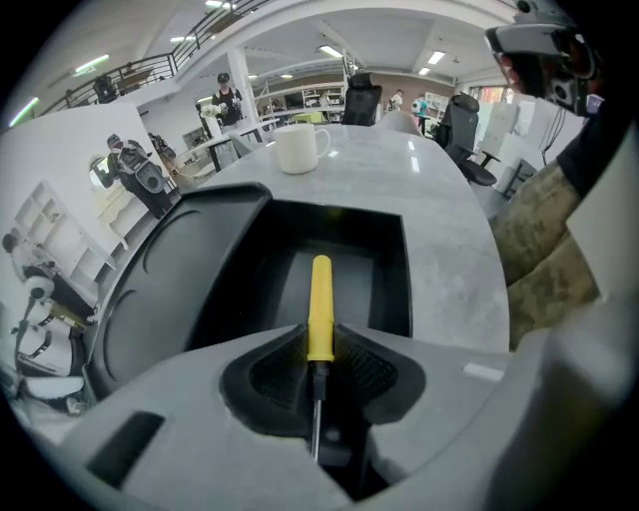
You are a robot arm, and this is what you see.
Q: Is the spot at pixel 304,267 or is the spot at pixel 383,180 the farther one from the camera?
A: The spot at pixel 383,180.
Q: Depth reading at the spot at pixel 227,221 (centimeters)?
A: 12.3 cm.
Q: quick q: the spot at pixel 260,157 under 100 cm from the cam? Write 1 for yes and 0 for no.
A: 1
Q: Depth to the spot at pixel 363,123, please. Answer in centimeters.
A: 119.2 cm.
Q: What is the depth value of the spot at pixel 275,277 (centimeters)?
A: 15.8 cm.
Q: What's the distance from my viewpoint to the spot at pixel 375,261 (centimeters)?
A: 16.4 cm.
